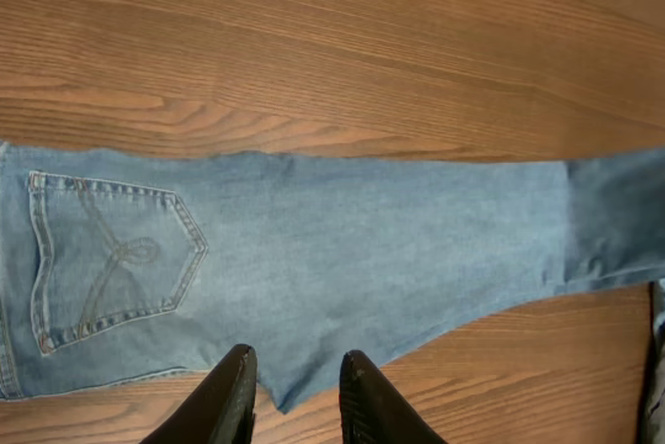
(1) Measured horizontally, which side edge of the photo is a shorter distance from the back pocket: left or right?
Solution: left
(2) Someone sharing the camera's viewpoint is told to glance toward the back pocket. With 12 o'clock straight ahead, should they glance nearer 3 o'clock or 9 o'clock?
Solution: 9 o'clock
